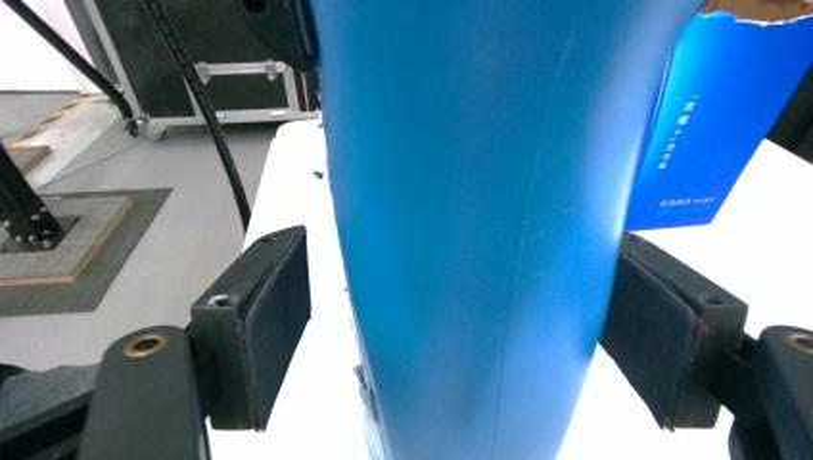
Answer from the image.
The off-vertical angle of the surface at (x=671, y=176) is 3 deg.
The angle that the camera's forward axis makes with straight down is 51 deg.
